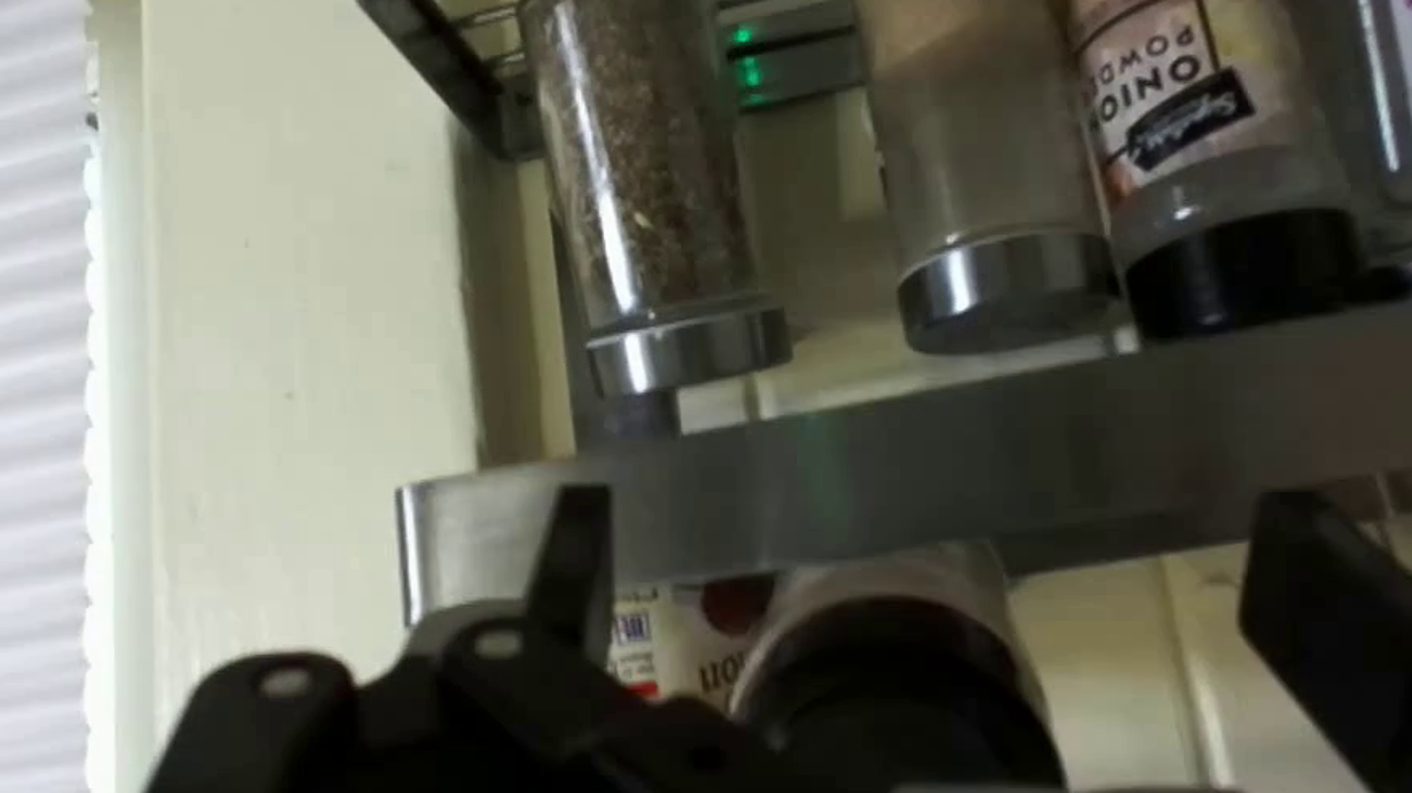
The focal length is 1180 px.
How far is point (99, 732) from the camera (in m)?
0.387
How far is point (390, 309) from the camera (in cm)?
28.2
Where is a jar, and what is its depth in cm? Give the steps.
Location: (619, 13)
Edges: (553, 192), (735, 151)
Apparent size = √((735 − 553)² + (192 − 151)²) = 187 px
Physical size ≈ 4.0 cm
Distance from the camera = focal length × physical size / apparent size = 1180 × 4.0 / 187 = 25.2 cm
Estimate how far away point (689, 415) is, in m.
0.280
